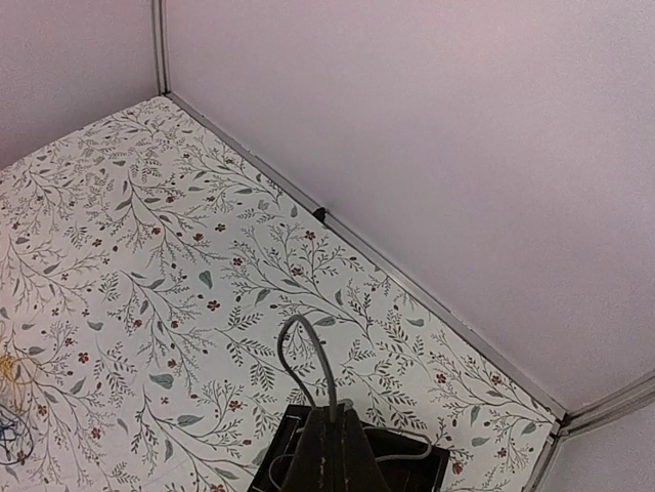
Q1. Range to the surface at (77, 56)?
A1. 0.593 m.

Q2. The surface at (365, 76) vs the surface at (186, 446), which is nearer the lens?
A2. The surface at (186, 446).

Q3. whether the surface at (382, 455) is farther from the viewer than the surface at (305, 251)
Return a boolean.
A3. False

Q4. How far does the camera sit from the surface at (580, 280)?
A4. 0.342 m.

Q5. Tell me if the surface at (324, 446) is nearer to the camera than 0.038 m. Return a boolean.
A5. False

